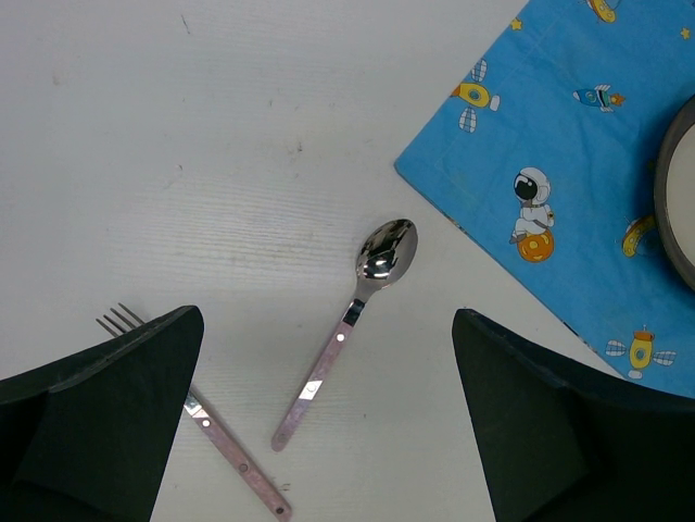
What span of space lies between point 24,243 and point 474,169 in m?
0.366

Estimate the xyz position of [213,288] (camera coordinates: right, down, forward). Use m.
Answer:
(-0.103, 0.016, 0.336)

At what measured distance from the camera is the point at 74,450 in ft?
0.261

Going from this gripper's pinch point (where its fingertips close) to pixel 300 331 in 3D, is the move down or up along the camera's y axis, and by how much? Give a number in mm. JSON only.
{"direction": "down", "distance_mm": 34}

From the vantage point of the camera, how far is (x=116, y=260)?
325 mm

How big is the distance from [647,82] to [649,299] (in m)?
0.208

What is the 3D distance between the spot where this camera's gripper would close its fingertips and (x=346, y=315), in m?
0.198

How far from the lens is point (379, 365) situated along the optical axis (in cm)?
35.5

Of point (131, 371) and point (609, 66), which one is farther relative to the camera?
point (609, 66)

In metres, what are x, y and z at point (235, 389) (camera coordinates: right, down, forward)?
(-0.086, 0.096, 0.336)

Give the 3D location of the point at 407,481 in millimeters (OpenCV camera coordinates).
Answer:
(55, 180, 356)

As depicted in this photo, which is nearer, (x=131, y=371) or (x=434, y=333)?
(x=131, y=371)

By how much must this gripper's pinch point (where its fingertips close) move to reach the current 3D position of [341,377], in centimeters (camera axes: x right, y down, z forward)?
(0.4, 7.3, 20.1)

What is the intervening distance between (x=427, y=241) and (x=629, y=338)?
0.215 m

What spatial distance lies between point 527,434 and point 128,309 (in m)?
0.312

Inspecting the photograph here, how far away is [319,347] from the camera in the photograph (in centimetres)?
34.7

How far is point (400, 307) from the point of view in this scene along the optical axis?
0.360 m

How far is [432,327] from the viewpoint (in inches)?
14.31

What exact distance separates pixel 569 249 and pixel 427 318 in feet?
0.489

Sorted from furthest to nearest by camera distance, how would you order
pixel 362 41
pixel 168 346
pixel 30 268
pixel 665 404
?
pixel 362 41, pixel 30 268, pixel 168 346, pixel 665 404

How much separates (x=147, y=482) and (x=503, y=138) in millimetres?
374

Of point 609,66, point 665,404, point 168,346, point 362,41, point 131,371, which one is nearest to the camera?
point 665,404

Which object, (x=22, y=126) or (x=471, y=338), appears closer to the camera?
(x=471, y=338)

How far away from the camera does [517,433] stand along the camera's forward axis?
9.6 cm

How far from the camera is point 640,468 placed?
5.8cm

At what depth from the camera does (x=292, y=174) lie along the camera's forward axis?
34.9cm

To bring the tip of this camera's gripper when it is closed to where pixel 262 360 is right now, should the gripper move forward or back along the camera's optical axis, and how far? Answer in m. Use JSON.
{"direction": "forward", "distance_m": 0.191}
